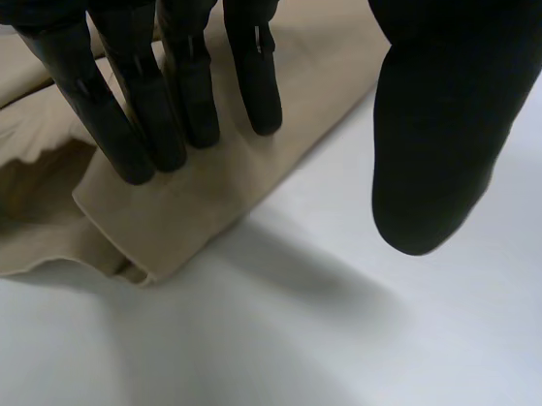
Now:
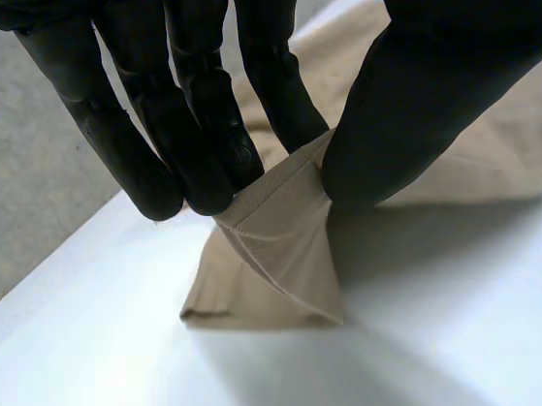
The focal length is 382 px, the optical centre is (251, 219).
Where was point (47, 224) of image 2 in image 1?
out of view
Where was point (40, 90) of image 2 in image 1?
out of view
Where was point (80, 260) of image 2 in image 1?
out of view
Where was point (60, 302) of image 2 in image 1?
out of view
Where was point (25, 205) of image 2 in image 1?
out of view
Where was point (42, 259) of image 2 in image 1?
out of view
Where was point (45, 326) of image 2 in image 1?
out of view
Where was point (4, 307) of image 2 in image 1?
out of view
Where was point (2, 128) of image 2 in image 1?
out of view
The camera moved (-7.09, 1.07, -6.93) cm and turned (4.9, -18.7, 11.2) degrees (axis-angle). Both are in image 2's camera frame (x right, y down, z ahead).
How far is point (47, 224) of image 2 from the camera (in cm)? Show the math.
In image 1: out of view, so can't triangulate
Depth ≈ 63.3 cm
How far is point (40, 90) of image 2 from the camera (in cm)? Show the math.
In image 1: out of view, so can't triangulate
Depth ≈ 57.7 cm
